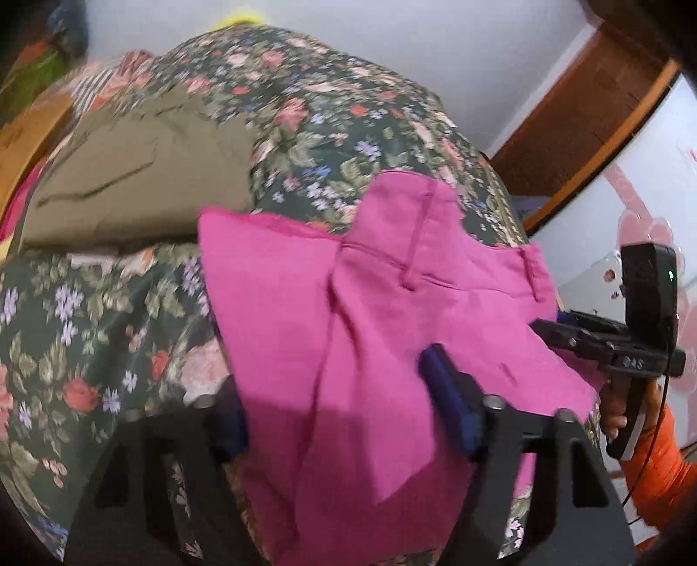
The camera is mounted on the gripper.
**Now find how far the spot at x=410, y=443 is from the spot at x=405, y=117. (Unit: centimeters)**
37.5 centimeters

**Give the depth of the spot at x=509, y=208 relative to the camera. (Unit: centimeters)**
40.9 centimeters

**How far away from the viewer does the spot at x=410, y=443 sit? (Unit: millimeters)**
83 millimeters

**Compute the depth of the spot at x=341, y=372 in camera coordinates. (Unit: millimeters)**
98 millimeters

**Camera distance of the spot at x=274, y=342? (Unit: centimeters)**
10.0 centimeters

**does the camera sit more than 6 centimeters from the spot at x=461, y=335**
yes

